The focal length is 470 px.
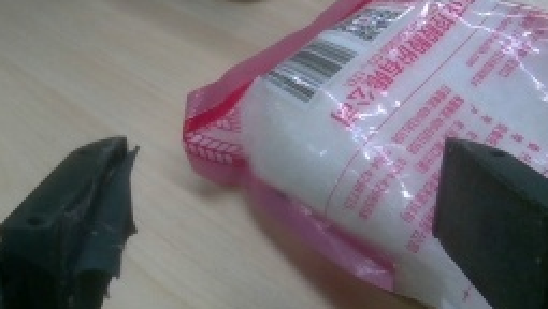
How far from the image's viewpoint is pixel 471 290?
0.125 meters

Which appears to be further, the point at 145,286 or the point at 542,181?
the point at 145,286

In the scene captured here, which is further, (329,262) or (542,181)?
(329,262)

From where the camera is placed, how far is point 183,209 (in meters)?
0.173

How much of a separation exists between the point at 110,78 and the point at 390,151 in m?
0.141

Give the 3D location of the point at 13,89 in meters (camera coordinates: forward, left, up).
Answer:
(0.213, 0.124, 0.031)

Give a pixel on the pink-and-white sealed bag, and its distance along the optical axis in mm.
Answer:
[452, 123], 146 mm

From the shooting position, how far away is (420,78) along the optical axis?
155mm

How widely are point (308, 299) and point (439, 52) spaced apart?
94 mm

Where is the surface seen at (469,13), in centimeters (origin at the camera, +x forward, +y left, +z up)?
(17.3, -7.1, 5.1)

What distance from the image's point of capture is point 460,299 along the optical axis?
0.412 feet

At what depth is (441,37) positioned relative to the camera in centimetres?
16.7

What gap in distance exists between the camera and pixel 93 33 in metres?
0.239

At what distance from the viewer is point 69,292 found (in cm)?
6.7

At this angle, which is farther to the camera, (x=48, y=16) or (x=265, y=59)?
(x=48, y=16)

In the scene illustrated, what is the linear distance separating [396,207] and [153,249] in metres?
0.084

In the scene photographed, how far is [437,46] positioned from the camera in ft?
0.539

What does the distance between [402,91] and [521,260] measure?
3.22 inches
